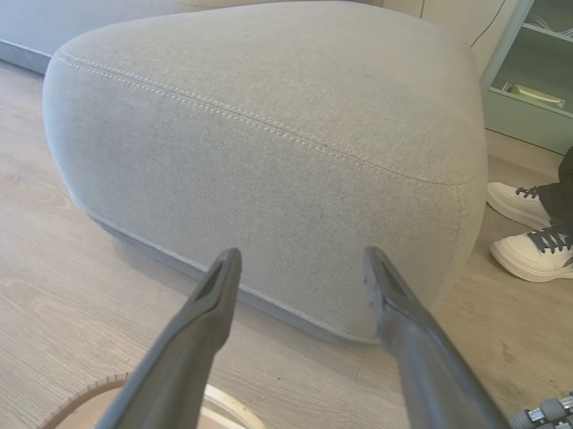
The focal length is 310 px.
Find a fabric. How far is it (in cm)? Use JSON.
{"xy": [266, 126], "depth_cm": 29.4}
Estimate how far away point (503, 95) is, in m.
1.308
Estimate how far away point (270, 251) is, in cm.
34.7
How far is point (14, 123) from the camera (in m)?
0.784
